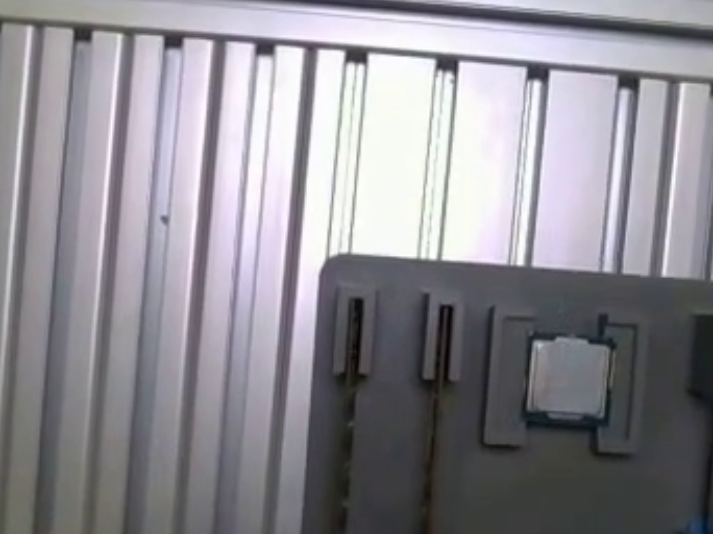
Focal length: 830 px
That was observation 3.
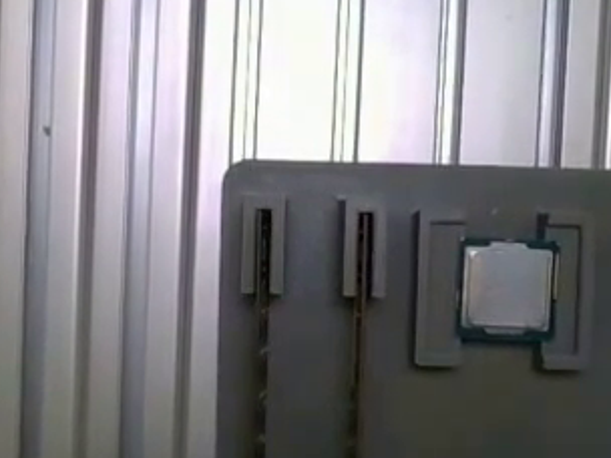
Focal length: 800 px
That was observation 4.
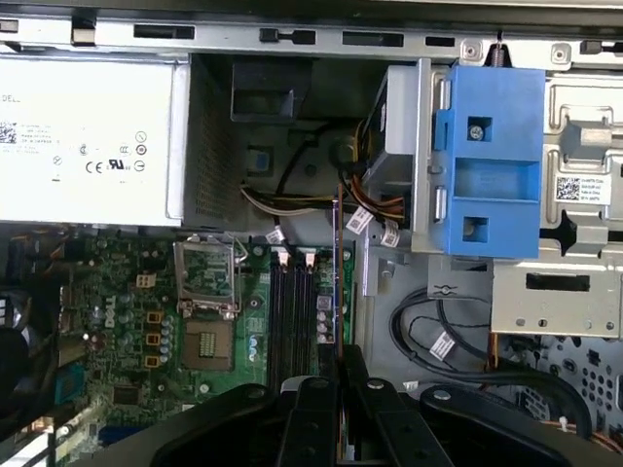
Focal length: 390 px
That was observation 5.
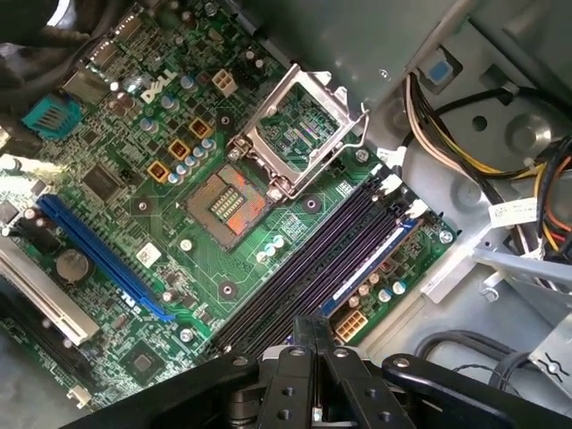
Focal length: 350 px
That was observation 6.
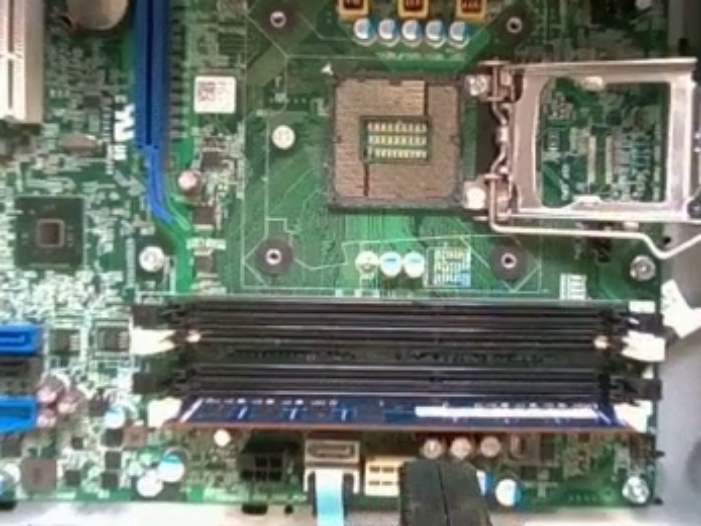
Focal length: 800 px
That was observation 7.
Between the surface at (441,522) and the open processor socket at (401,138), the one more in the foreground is the surface at (441,522).
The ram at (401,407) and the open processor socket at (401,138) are 0.084 meters apart.
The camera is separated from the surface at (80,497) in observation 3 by 0.349 meters.
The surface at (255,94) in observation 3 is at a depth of 0.366 meters.
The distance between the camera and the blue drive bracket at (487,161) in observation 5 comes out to 0.166 meters.
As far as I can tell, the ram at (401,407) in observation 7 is 0.245 meters from the camera.
